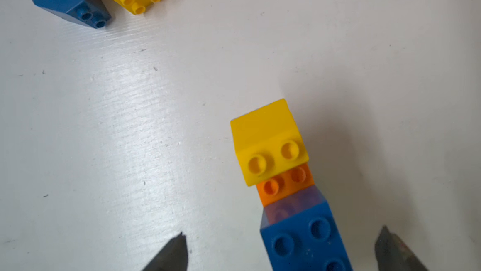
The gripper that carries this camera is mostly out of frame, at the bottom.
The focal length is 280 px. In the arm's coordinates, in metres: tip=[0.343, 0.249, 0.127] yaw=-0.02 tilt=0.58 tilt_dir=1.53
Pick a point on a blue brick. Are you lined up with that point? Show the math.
Blue brick: pixel (303, 244)
Spot straight below the gripper: (277, 228)
Error right in the picture ≈ 0.012 m
Error up in the picture ≈ -0.007 m
Picture right, in the arm's axes = (cos(yaw), sin(yaw)) = (cos(-0.02), sin(-0.02)) = (1.000, -0.020)
Picture up, in the arm's axes = (-sin(yaw), cos(yaw)) = (0.020, 1.000)
Move = error right × picture right + error up × picture up = 0.012 × (1.000, -0.020) + (-0.007) × (0.020, 1.000) = (0.012, -0.007) m
New position = tip + move = (0.343, 0.249) + (0.012, -0.007) = (0.355, 0.242) m
Length of the move = √(0.012² + (-0.007)²) = 0.014 m
Lined up (within 0.02 m)? 0.014 < 0.02, so yes
